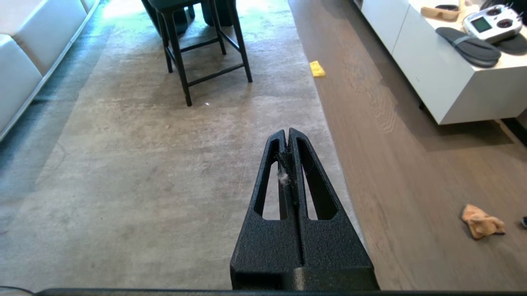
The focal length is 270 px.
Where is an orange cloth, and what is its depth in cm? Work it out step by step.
Pixel: (486, 225)
Edges: (474, 238), (487, 214)
Apparent span = √((487 − 474)² + (238 − 214)²) = 27 px
Physical span ≈ 10.5 cm
Distance = focal length × physical span ÷ apparent span = 270 × 10.5 ÷ 27 = 105.0 cm
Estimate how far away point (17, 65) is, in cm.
133.1
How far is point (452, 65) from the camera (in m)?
1.089
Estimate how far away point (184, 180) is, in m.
1.214
